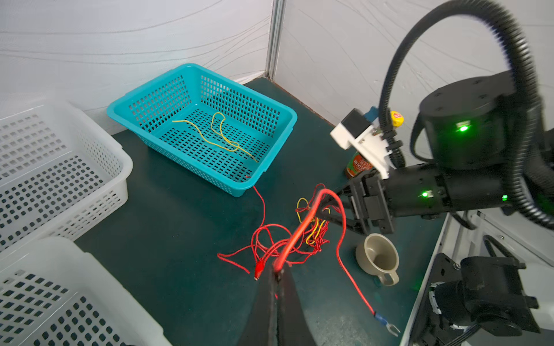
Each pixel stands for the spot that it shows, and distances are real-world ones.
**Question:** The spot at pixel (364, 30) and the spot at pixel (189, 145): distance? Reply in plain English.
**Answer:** Between the spot at pixel (364, 30) and the spot at pixel (189, 145), the distance is 540 millimeters.

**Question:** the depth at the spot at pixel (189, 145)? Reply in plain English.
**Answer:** The estimated depth of the spot at pixel (189, 145) from the camera is 505 millimeters.

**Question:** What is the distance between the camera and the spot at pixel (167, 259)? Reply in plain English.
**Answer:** The range from the camera to the spot at pixel (167, 259) is 349 millimeters.

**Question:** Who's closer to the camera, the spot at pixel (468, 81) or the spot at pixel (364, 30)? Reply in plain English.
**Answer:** Out of the spot at pixel (468, 81) and the spot at pixel (364, 30), closest to the camera is the spot at pixel (468, 81).

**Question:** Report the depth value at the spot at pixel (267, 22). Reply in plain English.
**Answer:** The distance from the camera to the spot at pixel (267, 22) is 658 millimeters.

